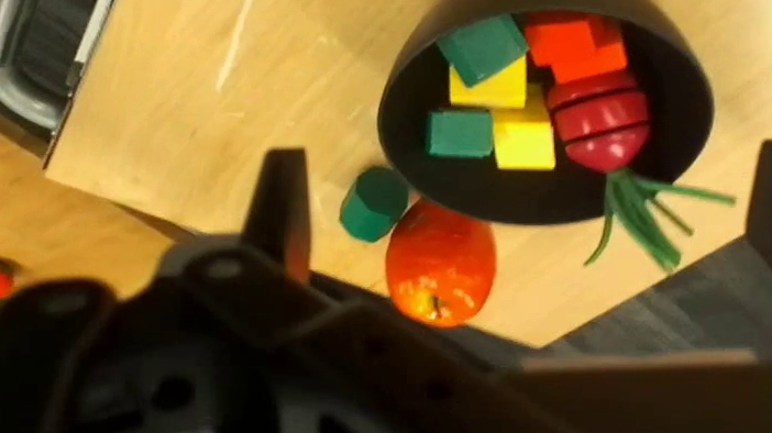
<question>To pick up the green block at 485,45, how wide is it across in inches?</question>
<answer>1.5 inches.</answer>
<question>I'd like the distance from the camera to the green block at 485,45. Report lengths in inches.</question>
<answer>16.0 inches.</answer>
